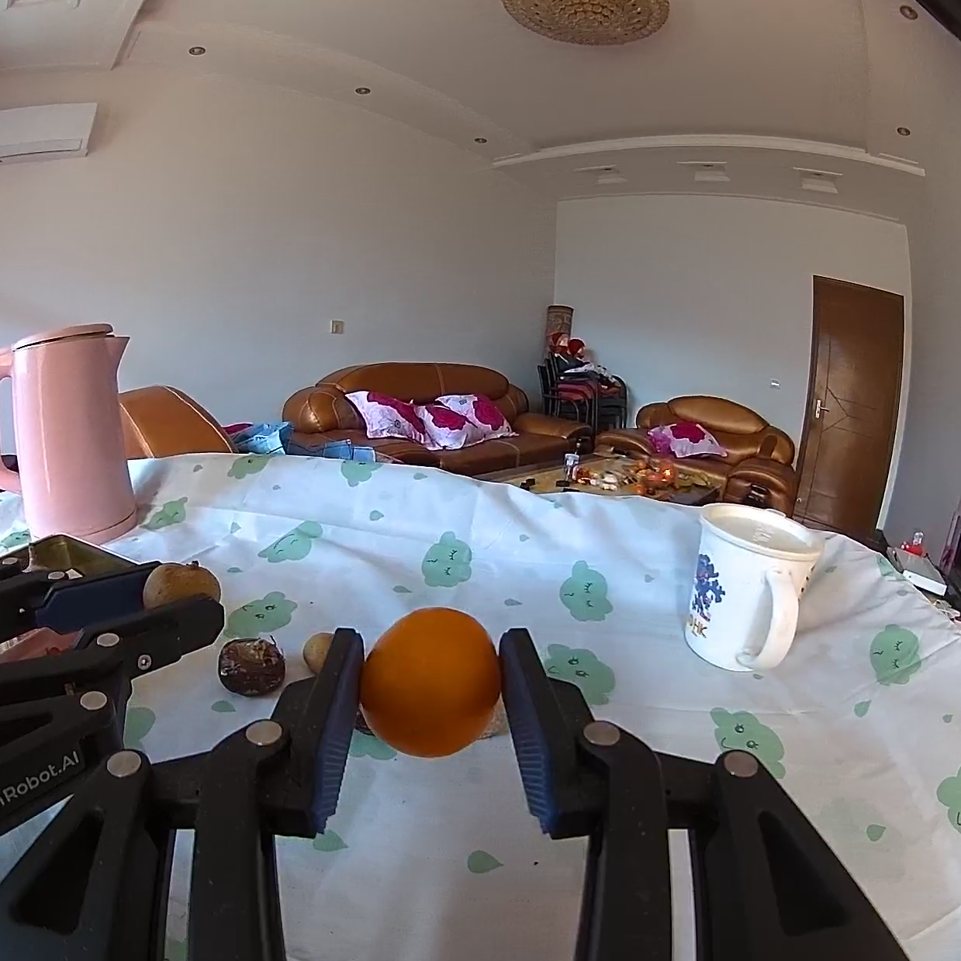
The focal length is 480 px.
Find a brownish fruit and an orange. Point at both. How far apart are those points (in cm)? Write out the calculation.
Brownish fruit: pixel (174, 581), depth ≈ 14.7 cm
Orange: pixel (432, 672), depth ≈ 10.6 cm
Offset across the image ≈ 8.9 cm
Depth offset = 14.7 - 10.6 = 4.1 cm
Straight-line distance = √(offset across the image² + depth offset²) = √(8.9² + 4.1²) = 9.8 cm
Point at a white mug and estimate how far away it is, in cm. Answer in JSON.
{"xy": [755, 557], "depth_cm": 24.0}
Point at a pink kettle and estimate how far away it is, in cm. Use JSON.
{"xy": [74, 486], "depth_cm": 38.8}
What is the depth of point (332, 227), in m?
2.630
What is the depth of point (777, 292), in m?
2.824
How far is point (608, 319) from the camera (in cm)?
398.5
